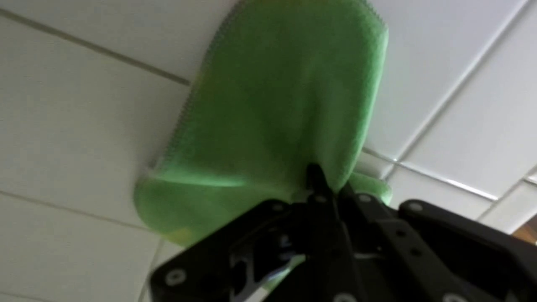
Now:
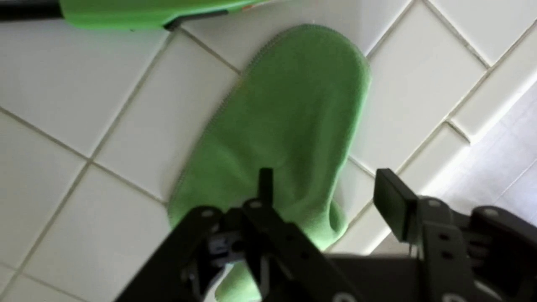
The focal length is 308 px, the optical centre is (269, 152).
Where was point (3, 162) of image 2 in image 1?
[115, 118]
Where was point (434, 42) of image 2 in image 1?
out of view
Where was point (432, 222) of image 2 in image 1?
on the gripper
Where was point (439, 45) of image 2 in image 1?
out of view
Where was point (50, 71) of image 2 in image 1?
out of view
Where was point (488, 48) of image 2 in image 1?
out of view
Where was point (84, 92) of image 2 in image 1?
out of view
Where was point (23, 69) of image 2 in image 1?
out of view
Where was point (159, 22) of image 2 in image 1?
out of view
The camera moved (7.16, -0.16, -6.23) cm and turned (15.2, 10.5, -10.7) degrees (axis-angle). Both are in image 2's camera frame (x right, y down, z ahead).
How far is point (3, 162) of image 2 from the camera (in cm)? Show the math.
In image 1: (115, 118)
Lens distortion: small
Corrected for the turn = (115, 118) rotated by (-15.2, -10.5, 10.7) degrees = (40, 164)
Disparity in x = 40 - 3 = 37 px
Pixels from centre = 40 - 269 = -229 px
Depth = (focal length * move right - pixels from centre * move ahead) / disparity = (308 * 7.16 - (-229) * (-6.23)) / 37 = (2205.28 - 1426.67) / 37 = 778.61 / 37 = 21.0 cm
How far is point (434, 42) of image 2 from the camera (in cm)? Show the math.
In image 1: out of view, so can't triangulate
Estimated depth ≈ 21.1 cm
